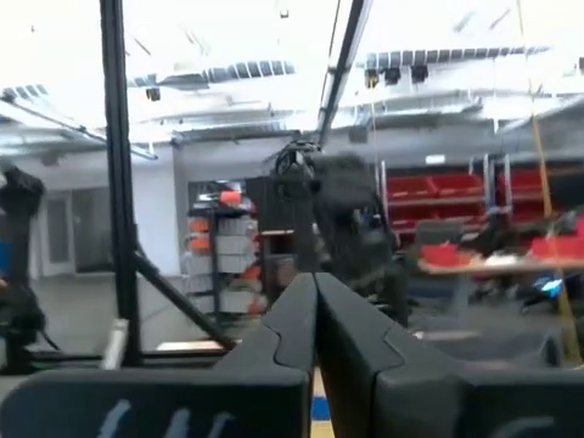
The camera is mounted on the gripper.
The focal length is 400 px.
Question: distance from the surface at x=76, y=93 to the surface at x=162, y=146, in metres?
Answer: 1.177 metres

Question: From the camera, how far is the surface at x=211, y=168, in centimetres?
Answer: 495.4 centimetres

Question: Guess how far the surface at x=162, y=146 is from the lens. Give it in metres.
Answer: 4.921 metres

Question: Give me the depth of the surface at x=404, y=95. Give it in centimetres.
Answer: 447.6 centimetres

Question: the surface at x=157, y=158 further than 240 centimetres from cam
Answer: Yes

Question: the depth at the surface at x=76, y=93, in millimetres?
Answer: 4005 millimetres

